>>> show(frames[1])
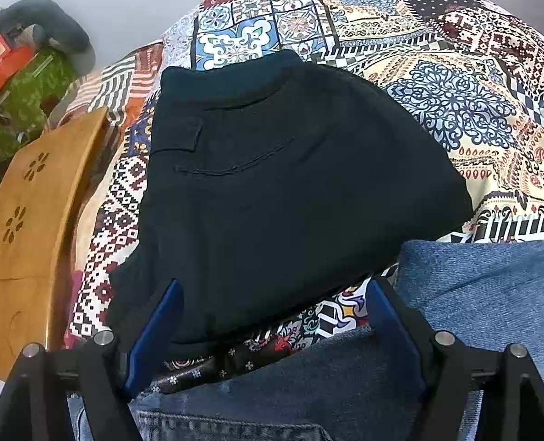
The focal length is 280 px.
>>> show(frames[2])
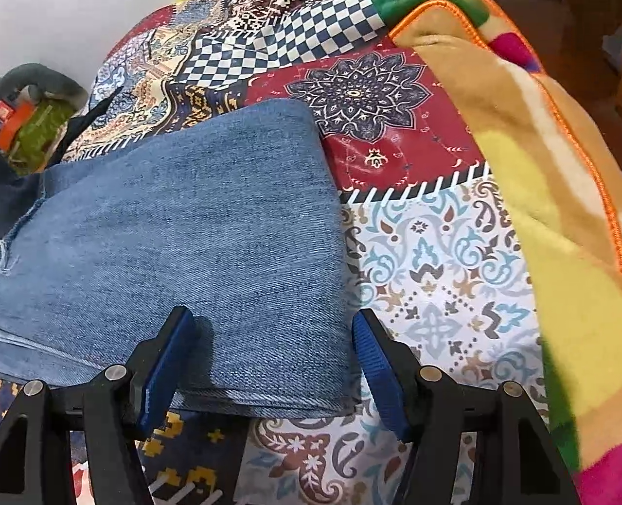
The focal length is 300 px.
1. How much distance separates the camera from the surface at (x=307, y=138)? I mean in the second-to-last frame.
20.1 centimetres from the camera.
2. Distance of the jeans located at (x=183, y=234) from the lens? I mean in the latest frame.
About 14.3 centimetres.
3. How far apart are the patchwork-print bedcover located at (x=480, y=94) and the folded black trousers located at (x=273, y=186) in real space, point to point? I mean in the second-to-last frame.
Best guess: 19.8 centimetres.
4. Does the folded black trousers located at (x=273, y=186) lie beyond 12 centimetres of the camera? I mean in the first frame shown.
yep
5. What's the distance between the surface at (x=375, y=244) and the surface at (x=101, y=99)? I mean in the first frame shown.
Approximately 69.9 centimetres.
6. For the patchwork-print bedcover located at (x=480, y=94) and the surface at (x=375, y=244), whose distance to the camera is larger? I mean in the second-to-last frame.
The patchwork-print bedcover located at (x=480, y=94) is farther.
